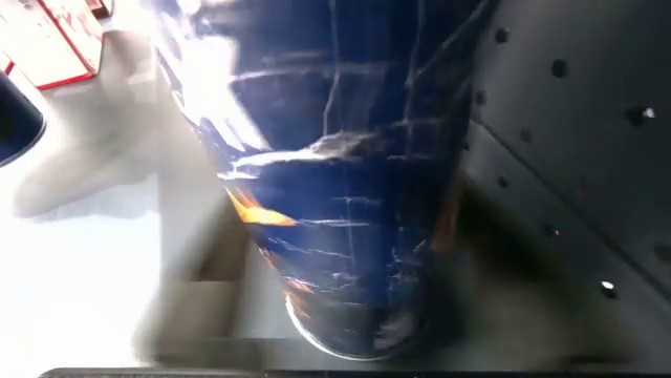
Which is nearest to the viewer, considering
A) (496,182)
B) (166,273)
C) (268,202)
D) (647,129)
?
(268,202)

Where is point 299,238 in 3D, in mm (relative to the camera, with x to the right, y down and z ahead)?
(-7, 10, 68)

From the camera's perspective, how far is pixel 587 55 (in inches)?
3.55

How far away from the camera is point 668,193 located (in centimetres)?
8.3

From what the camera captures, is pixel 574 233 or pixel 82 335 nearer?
pixel 574 233

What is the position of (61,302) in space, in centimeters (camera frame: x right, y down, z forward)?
(-13.7, 5.7, 17.3)

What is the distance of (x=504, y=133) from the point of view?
0.13 metres

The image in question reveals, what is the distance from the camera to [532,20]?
103mm

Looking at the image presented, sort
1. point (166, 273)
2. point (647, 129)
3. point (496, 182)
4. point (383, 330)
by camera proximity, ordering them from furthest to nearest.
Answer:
1. point (166, 273)
2. point (496, 182)
3. point (383, 330)
4. point (647, 129)

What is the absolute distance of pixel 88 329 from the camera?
0.16 metres

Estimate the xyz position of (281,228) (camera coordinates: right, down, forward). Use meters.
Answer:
(-0.010, 0.008, 0.066)

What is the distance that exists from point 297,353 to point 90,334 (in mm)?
104

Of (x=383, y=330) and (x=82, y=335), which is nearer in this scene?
(x=383, y=330)

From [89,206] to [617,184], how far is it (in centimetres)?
25.8

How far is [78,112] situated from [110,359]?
0.21m

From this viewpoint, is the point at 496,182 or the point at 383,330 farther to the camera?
the point at 496,182

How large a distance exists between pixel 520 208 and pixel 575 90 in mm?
52

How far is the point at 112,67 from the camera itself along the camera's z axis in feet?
1.04

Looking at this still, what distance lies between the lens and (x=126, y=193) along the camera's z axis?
0.22 m

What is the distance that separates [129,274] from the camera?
18.1cm

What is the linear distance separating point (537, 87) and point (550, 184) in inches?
1.30

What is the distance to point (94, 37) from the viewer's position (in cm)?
33.4

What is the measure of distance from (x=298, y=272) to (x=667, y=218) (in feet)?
0.31
